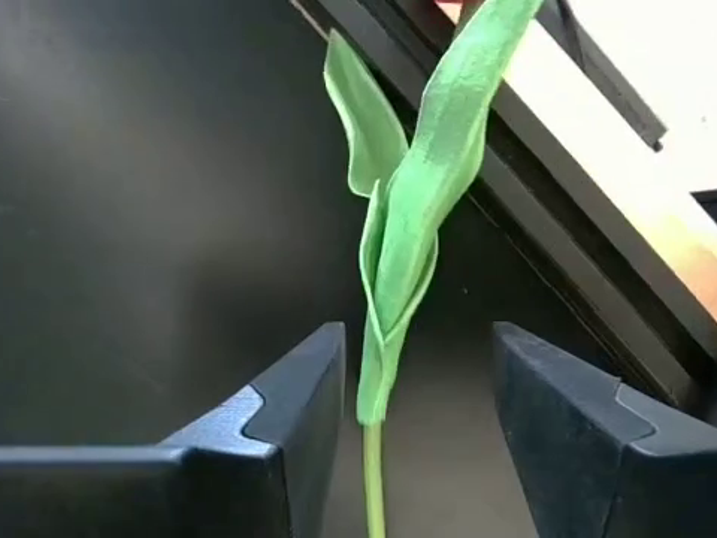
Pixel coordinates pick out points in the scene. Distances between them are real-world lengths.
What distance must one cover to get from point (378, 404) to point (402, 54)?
0.086m

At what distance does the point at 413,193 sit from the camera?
0.102m

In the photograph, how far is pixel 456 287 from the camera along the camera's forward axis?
0.133 metres

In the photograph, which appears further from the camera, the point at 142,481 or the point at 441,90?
the point at 441,90

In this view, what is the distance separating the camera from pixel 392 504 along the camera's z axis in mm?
136

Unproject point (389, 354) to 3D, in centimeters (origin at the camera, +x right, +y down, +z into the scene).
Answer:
(0.7, 2.0, 11.3)

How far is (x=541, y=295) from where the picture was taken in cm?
13.0

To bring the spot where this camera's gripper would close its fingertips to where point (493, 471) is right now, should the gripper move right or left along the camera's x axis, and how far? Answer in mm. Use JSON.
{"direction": "right", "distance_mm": 22}

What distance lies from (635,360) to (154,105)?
146mm

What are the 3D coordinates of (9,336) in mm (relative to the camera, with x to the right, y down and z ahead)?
(-97, 19, 140)

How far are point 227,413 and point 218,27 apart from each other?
11.0cm

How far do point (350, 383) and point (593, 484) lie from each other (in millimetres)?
78

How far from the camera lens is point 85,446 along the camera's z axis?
5.52 inches

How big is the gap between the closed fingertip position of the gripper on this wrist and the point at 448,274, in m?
0.030

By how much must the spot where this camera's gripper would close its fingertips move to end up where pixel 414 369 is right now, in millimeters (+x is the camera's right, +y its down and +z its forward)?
(-1, 10, 26)

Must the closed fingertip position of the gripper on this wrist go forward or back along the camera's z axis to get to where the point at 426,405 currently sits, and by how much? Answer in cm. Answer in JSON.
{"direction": "forward", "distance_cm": 2.6}

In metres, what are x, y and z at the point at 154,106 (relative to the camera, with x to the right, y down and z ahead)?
(-0.056, -0.044, 0.135)

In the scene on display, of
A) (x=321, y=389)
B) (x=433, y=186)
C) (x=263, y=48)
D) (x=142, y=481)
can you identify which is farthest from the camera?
(x=263, y=48)

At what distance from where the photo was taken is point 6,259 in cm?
13.9

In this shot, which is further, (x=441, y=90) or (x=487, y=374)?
(x=487, y=374)

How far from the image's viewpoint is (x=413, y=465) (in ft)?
0.443

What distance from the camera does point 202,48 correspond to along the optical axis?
13.4cm

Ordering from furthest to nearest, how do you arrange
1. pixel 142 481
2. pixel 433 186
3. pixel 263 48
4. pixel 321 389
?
1. pixel 263 48
2. pixel 433 186
3. pixel 321 389
4. pixel 142 481

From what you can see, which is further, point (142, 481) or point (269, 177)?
point (269, 177)

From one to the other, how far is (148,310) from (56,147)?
5.1cm

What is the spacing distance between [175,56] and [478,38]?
8.6 cm

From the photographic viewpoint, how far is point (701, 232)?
118 mm
